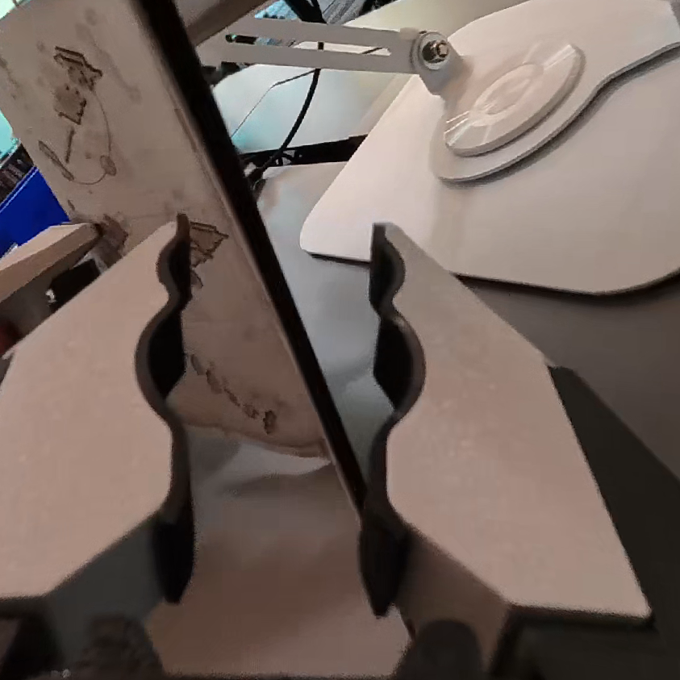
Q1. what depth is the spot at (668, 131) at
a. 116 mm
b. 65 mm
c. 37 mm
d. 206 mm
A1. d

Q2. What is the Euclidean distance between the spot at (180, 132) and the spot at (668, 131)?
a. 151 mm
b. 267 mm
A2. a

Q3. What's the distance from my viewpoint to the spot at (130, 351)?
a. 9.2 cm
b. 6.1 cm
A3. a

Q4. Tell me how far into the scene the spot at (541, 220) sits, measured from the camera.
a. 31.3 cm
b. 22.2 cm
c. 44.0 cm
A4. b

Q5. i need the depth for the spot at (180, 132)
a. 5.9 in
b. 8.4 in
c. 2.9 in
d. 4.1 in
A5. a

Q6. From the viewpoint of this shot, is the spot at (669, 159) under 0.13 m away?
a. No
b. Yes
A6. a

